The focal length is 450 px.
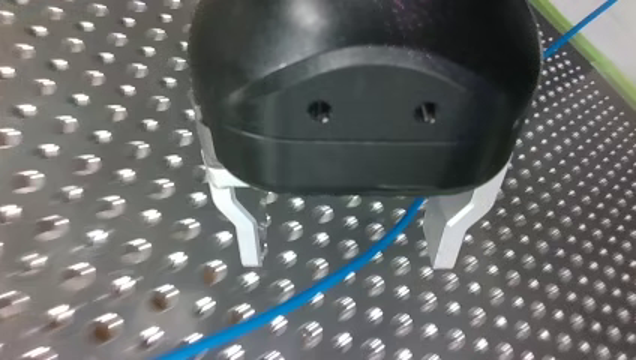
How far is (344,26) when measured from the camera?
0.07 meters

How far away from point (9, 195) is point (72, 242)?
0.086 feet

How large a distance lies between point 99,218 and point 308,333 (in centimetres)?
8.7

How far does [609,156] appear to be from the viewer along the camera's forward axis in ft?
1.22

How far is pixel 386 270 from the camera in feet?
0.67

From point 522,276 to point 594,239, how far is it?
0.284 ft

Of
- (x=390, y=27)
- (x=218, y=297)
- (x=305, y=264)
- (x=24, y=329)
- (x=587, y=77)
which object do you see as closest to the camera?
(x=390, y=27)

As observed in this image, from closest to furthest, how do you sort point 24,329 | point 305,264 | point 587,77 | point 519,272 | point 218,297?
point 24,329, point 218,297, point 305,264, point 519,272, point 587,77

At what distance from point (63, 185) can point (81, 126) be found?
0.087 feet

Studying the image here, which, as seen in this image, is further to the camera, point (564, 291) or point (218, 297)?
point (564, 291)

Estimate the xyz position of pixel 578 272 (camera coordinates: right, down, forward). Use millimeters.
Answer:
(149, 46, 267)

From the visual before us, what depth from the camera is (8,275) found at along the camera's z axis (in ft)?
0.47

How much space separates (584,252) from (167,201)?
24.6 centimetres

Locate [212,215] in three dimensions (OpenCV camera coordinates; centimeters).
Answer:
(-4.4, 0.8, 18.1)

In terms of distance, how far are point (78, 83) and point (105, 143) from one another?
0.098 ft

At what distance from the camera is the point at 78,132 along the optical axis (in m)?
0.17

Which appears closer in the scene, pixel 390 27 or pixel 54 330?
pixel 390 27

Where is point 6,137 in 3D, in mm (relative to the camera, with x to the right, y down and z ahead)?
(-112, -20, 162)

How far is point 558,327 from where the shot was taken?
23.6cm

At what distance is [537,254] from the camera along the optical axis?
0.26 metres

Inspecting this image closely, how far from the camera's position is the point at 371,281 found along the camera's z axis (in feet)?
0.65

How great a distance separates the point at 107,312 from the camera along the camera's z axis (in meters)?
0.15

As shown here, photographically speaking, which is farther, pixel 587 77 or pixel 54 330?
pixel 587 77
